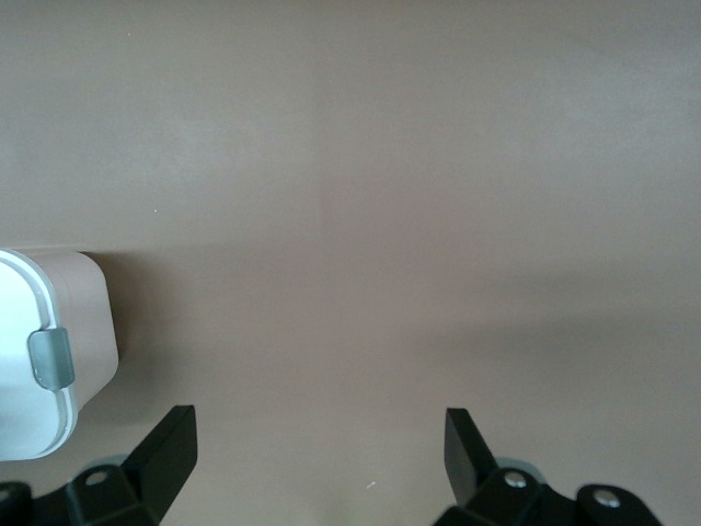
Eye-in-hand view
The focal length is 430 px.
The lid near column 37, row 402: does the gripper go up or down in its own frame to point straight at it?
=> Down
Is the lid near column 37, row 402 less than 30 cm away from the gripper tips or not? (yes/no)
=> No
